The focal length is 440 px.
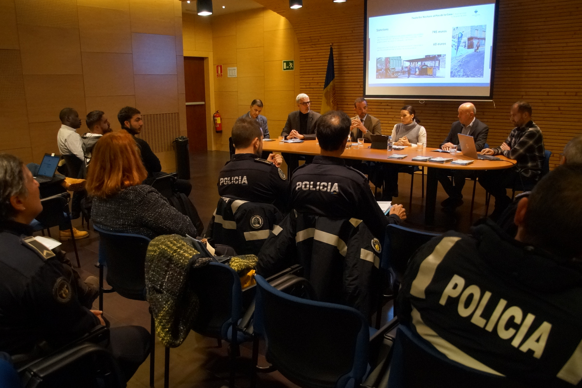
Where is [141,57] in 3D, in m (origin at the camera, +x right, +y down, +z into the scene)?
(-2.64, -2.42, 7.75)

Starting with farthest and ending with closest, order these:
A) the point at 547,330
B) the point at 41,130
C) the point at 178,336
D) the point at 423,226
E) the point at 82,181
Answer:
the point at 41,130 > the point at 423,226 > the point at 82,181 > the point at 178,336 > the point at 547,330

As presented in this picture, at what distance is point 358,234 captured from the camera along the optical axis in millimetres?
2217

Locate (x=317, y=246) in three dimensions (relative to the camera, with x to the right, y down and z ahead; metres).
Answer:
(0.14, 0.27, 2.24)

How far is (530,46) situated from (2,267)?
7.32 meters

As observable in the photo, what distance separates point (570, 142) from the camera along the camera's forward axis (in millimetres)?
2482

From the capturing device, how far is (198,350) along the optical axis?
2.70 m

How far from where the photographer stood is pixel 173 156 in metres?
8.53

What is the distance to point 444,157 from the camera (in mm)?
4894

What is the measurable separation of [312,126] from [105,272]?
159 inches

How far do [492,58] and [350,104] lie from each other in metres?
2.75

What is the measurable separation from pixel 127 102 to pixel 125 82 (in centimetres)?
34

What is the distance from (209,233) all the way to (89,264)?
1.66 metres

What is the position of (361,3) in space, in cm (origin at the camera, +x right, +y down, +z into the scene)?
(129, -350, 811)

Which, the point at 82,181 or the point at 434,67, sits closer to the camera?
the point at 82,181

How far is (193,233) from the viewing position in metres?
2.51

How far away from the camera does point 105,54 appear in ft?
23.7

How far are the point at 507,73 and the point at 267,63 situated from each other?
5.17 meters

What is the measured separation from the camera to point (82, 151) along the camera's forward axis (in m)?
4.84

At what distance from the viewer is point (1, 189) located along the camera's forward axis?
1.49 m

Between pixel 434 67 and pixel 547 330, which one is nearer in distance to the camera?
pixel 547 330

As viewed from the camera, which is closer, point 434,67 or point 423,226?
point 423,226

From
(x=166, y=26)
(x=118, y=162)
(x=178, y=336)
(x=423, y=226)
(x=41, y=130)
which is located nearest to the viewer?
(x=178, y=336)
